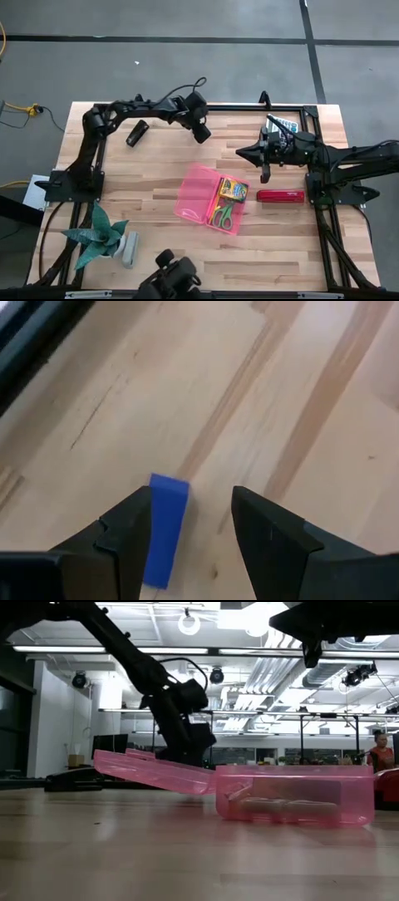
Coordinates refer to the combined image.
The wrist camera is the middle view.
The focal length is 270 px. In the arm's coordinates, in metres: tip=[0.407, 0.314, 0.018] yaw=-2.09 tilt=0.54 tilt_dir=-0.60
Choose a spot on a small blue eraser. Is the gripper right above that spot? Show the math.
Small blue eraser: pixel (168, 518)
Spot straight below the gripper: (191, 500)
Offset right in the image ≈ -0.012 m
Offset up in the image ≈ -0.008 m
Image right, in the arm's axes = (cos(yaw), sin(yaw)) = (cos(-2.09), sin(-2.09)) = (-0.496, -0.868)
Image up, in the arm's axes = (-sin(yaw), cos(yaw)) = (0.868, -0.496)
Move = offset right × image right + offset up × image up = -0.012 × (-0.496, -0.868) + (-0.008) × (0.868, -0.496) = (-0.001, 0.014) m
Target = tip + move = (0.407, 0.314) + (-0.001, 0.014) = (0.406, 0.328) m
Distance to move = √((-0.001)² + 0.014²) = 0.014 m
Lined up (within 0.02 m)? 0.014 < 0.02, so yes
